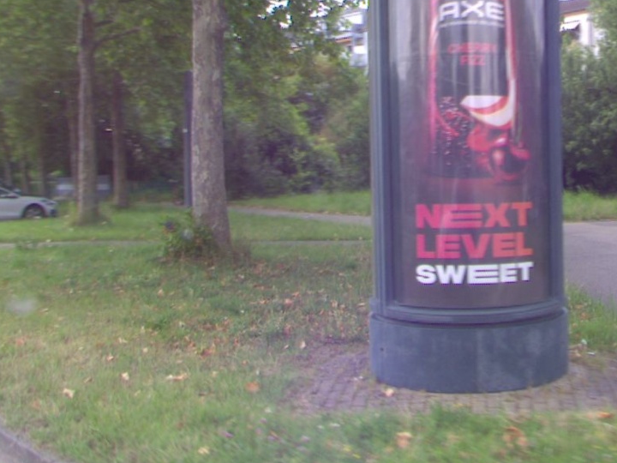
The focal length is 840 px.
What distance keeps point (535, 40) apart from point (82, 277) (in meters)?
7.85

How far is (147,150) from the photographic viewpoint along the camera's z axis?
6395 centimetres

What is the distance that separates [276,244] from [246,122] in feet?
89.9

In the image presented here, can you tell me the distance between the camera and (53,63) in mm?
34921

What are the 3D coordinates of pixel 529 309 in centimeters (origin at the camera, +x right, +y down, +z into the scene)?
(153, 52, 571)

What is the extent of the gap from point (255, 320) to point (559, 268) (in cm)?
357

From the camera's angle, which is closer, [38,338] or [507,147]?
[507,147]

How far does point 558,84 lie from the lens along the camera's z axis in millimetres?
5865

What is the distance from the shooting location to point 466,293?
5.73m

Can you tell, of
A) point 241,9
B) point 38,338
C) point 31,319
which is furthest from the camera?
point 241,9

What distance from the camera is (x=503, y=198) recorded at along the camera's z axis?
569cm

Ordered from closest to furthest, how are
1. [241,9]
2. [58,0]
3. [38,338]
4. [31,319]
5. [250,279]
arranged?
[38,338] → [31,319] → [250,279] → [241,9] → [58,0]

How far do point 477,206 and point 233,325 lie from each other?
325 centimetres

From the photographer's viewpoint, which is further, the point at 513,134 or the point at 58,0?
the point at 58,0

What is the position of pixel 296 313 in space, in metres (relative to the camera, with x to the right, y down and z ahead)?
(-0.11, 0.82, 9.07)

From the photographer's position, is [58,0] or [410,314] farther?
[58,0]

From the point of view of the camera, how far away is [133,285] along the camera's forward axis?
1099 centimetres

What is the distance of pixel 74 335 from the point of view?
8.17m

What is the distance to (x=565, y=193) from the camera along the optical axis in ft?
19.6

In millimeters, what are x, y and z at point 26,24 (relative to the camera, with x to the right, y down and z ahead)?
(-9752, -7055, 31313)

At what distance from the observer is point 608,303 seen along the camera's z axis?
988 cm

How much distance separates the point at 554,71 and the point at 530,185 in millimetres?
859

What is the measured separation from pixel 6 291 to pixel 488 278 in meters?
7.26
